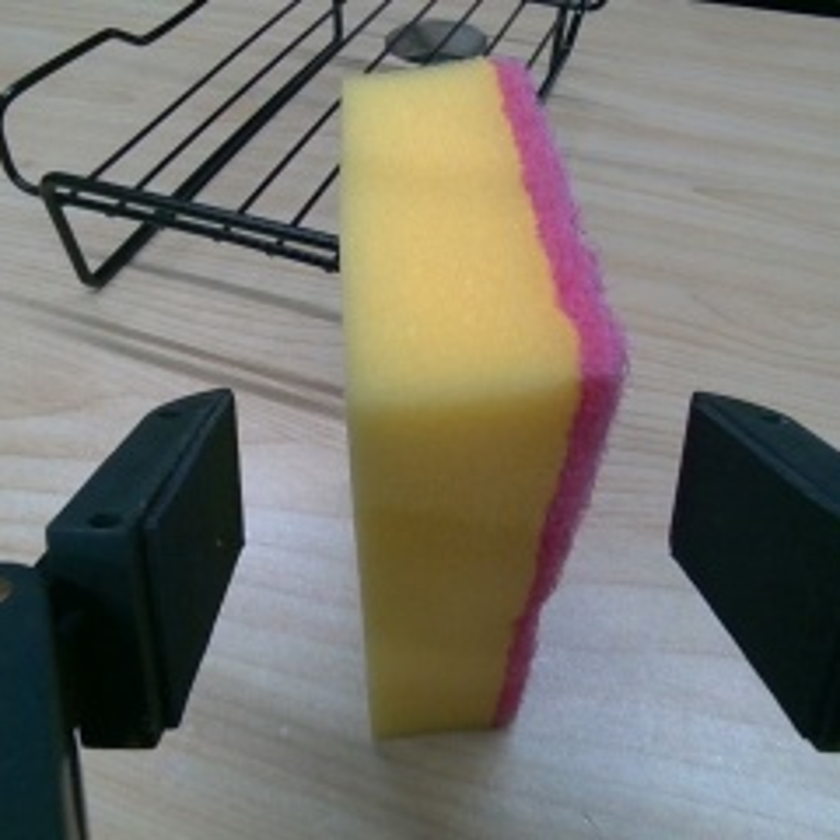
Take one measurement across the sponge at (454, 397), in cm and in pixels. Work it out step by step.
Physical size ≈ 2.8 cm
Edges: (347, 402), (616, 391)
Size in the image = sqrt((616 - 347)^2 + (402 - 391)^2) = 269 px
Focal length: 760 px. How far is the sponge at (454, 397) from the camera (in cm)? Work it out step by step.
Depth = focal length * physical size / size in the image = 760 * 2.8 / 269 = 7.9 cm
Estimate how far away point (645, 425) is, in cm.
21.2
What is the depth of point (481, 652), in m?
0.128
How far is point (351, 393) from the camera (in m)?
0.080
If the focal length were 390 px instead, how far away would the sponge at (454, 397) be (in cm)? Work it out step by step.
Depth = focal length * physical size / size in the image = 390 * 2.8 / 269 = 4.1 cm
